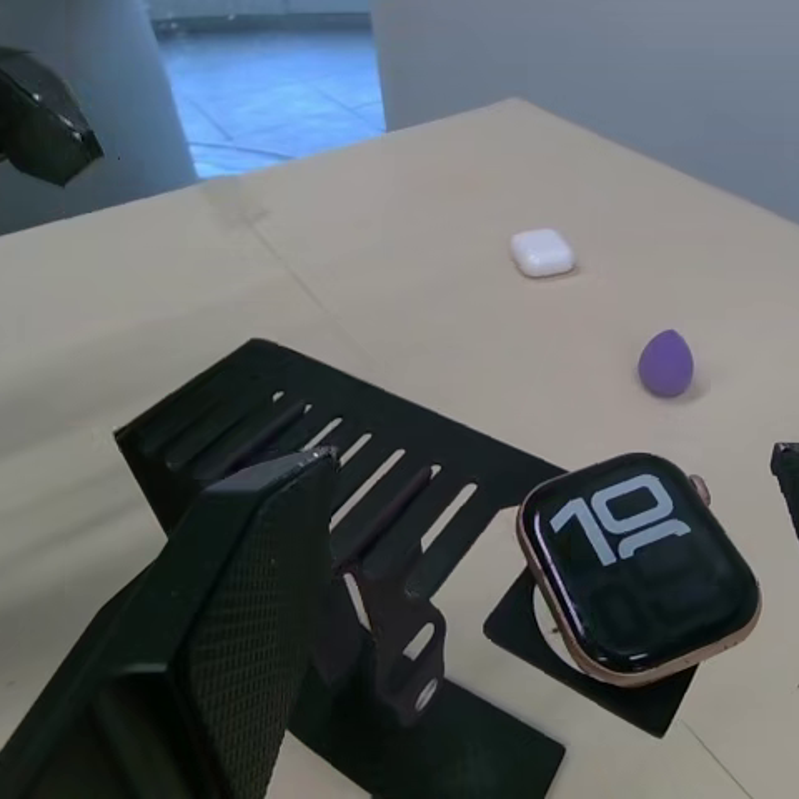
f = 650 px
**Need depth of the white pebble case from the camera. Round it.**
53cm

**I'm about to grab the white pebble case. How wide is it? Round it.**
5cm

